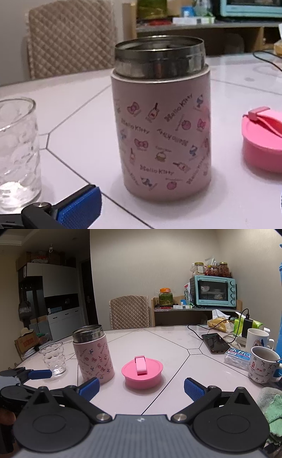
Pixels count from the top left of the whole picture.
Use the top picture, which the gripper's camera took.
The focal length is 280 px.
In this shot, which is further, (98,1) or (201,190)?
(98,1)

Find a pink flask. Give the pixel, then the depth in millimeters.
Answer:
(164, 126), 206 millimeters

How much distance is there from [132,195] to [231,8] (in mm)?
1130

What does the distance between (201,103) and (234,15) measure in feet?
3.645

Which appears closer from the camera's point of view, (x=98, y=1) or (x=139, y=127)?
(x=139, y=127)

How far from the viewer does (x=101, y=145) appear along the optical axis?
336 millimetres

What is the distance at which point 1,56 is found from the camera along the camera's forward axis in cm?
133.2

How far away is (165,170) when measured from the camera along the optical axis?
0.219 m

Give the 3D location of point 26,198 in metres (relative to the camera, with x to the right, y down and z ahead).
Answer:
(-0.107, 0.075, 0.236)

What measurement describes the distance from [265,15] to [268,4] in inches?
2.51

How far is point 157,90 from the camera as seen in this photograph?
0.196 m

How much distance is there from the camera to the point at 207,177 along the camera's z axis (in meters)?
0.242

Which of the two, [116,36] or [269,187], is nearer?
[269,187]

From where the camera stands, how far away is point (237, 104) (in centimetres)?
42.0

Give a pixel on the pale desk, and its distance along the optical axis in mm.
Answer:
[228,221], 203 mm

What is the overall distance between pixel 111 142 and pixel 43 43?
1.011 m

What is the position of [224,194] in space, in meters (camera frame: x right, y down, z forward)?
(0.071, 0.070, 0.232)

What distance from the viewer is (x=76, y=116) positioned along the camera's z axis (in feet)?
1.393

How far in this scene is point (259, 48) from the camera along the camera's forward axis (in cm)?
116.4
